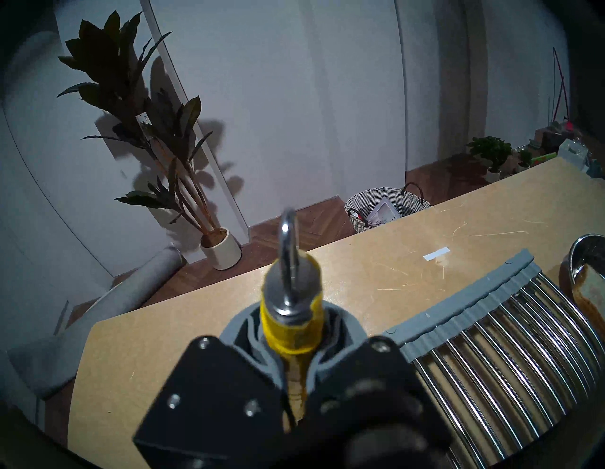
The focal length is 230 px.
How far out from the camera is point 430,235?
0.372m

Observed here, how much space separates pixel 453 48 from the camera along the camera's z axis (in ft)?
4.516

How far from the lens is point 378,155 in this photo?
157.6cm

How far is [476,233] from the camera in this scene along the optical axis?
34.8cm

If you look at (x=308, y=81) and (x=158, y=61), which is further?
(x=308, y=81)

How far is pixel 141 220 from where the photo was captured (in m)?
1.609

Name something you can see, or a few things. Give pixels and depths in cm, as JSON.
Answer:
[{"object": "knife", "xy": [293, 314], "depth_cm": 7.5}]

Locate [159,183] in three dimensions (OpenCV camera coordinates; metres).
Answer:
(-0.775, -0.279, 1.233)

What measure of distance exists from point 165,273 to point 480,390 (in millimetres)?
1796

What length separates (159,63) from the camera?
975 mm

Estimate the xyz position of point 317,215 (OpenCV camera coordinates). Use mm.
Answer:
(159, -134, 1775)

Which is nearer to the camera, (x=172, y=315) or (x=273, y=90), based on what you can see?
(x=172, y=315)

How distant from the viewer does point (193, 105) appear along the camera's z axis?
1.075 meters

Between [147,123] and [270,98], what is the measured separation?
736 millimetres

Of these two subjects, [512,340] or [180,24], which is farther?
[180,24]

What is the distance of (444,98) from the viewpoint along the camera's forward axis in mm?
1600

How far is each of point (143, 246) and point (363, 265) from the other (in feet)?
6.311

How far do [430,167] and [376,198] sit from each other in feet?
3.322
